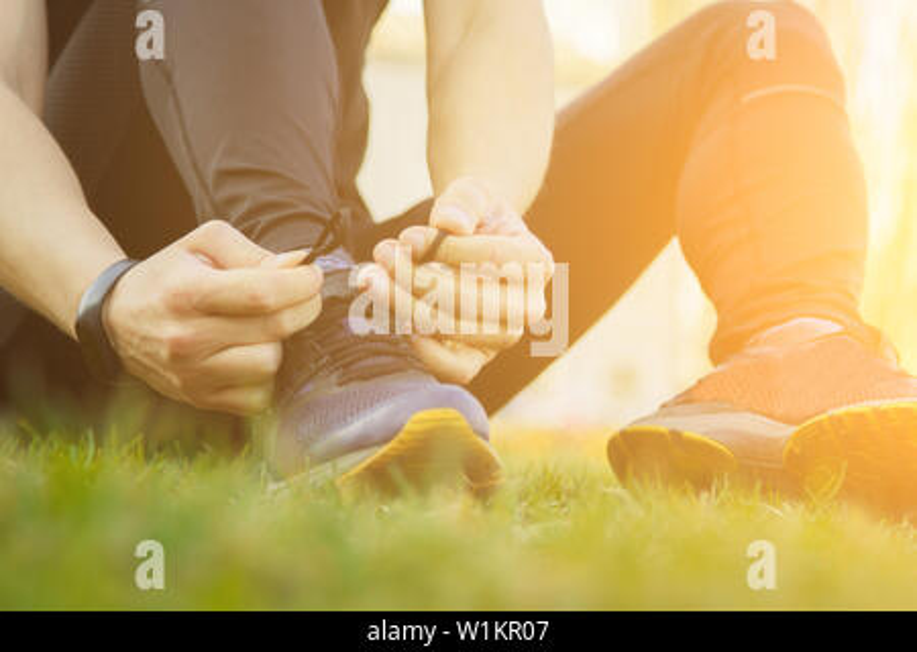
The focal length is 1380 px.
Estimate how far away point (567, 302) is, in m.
1.080
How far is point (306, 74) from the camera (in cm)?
85.7
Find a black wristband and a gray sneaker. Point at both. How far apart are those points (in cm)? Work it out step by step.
Black wristband: at (96, 327), depth ≈ 79.4 cm
Gray sneaker: at (373, 412), depth ≈ 76.5 cm
Offset in the image plane ≈ 16.8 cm
Depth offset = 79.4 − 76.5 = 2.9 cm
Distance = √(offset in the image plane² + depth offset²) = √(16.8² + 2.9²) = 17.0 cm
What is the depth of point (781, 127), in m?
0.922
